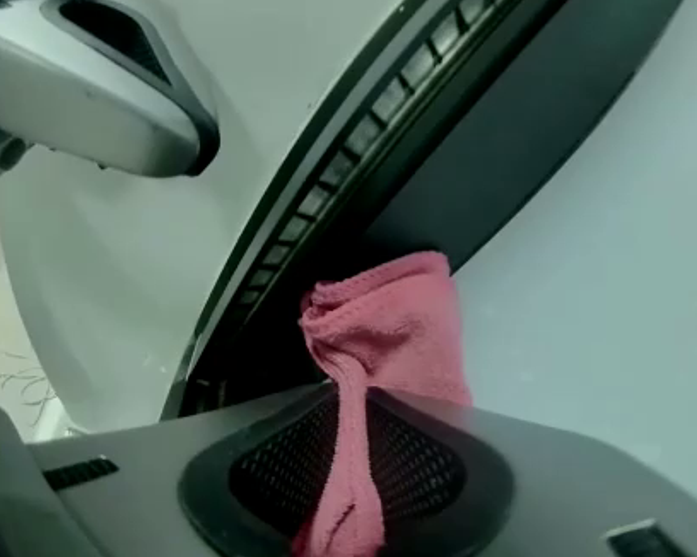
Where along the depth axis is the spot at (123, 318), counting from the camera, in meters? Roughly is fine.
about 0.25 m
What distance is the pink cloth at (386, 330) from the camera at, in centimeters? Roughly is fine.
about 12 cm
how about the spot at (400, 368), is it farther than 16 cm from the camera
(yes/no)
no
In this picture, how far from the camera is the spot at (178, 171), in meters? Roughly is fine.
about 0.07 m
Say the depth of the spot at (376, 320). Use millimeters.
about 117 mm
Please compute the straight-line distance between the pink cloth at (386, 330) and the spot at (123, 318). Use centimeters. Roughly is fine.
about 31 cm
